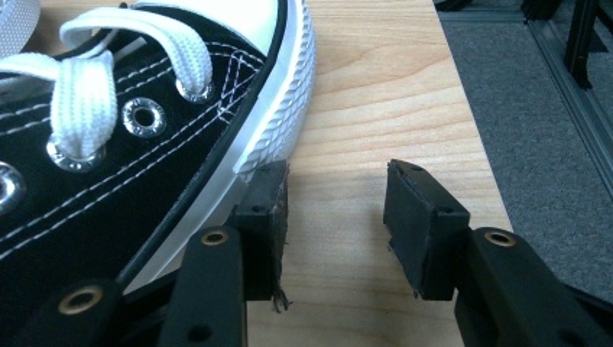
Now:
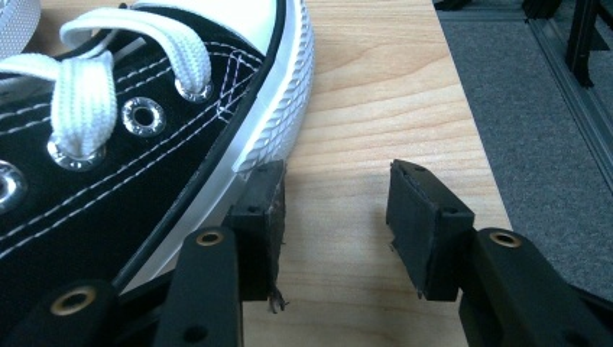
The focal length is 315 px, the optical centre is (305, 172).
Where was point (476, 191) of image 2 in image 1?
[477, 193]
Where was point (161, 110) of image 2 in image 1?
[161, 111]
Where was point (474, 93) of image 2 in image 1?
[474, 94]
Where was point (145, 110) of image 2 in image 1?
[145, 111]
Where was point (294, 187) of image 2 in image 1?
[295, 188]
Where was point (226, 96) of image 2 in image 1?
[227, 96]
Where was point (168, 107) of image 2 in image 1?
[169, 108]
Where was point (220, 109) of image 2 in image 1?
[221, 109]
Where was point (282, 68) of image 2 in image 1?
[284, 69]
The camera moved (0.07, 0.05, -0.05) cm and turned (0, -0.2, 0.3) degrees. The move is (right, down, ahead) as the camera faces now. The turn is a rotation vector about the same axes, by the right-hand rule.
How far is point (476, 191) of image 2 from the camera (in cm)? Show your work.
Same point in image 1: (477, 193)
Lens distortion: small
With the camera's turn undone = (477, 193) rotated by (0, 0.2, -0.3) degrees = (479, 192)
Shift in x = 479 - 476 = 3 px, too small to triangulate
Depth: about 11.7 cm
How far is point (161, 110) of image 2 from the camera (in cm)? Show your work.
Same point in image 1: (161, 111)
Lens distortion: small
With the camera's turn undone = (161, 111) rotated by (0, 0.2, -0.3) degrees = (162, 112)
Shift in y = 112 - 110 = 2 px, too small to triangulate
Depth: about 8.5 cm
